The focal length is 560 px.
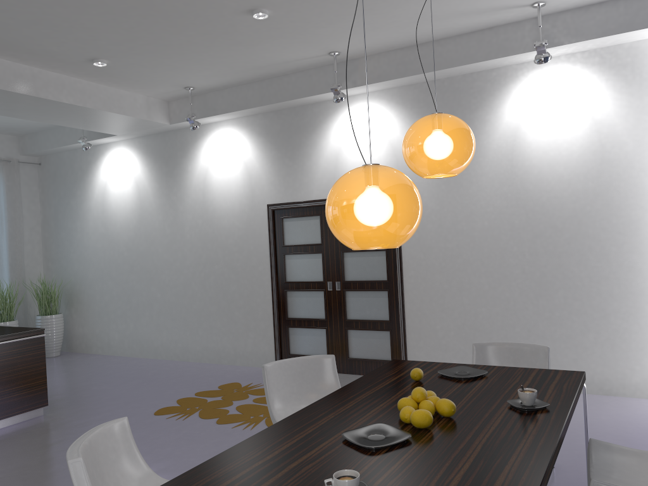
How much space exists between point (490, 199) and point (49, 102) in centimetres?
476

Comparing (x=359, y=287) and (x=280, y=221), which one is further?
(x=280, y=221)

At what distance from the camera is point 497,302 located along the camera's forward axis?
223 inches

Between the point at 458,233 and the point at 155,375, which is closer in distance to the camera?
the point at 458,233

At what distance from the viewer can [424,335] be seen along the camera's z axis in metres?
6.05

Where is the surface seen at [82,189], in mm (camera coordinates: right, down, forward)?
(-3762, -833, 8744)

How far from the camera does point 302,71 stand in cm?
636

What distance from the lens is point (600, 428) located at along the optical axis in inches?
172

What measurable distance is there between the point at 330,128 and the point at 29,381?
4095mm

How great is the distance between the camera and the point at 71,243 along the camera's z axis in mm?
8911

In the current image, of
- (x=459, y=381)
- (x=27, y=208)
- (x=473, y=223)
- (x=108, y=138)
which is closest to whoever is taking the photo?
(x=459, y=381)

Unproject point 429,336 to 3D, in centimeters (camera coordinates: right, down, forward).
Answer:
(113, 100, 602)

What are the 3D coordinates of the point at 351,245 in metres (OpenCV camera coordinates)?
(0.10, 0.01, 2.02)

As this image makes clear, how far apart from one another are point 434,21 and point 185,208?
418cm

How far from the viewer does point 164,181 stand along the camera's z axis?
787cm

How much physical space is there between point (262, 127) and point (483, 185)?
2870 mm

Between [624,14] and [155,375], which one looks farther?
[155,375]

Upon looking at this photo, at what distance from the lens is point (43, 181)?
9211mm

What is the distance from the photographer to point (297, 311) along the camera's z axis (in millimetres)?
6886

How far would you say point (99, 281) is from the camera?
339 inches

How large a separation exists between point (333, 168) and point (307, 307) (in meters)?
1.70

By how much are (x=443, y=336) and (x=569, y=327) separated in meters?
1.24

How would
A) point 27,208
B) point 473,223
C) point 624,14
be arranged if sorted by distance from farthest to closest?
point 27,208 > point 473,223 > point 624,14
